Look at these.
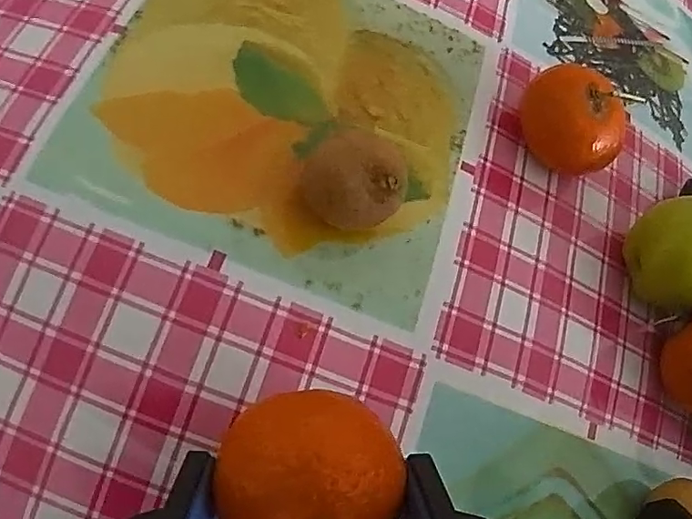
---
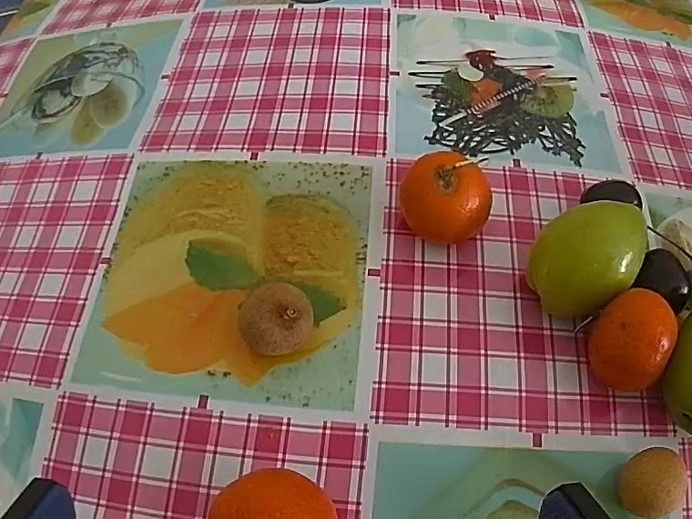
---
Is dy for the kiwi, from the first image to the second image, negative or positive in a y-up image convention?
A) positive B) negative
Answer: B
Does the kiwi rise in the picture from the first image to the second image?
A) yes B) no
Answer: B
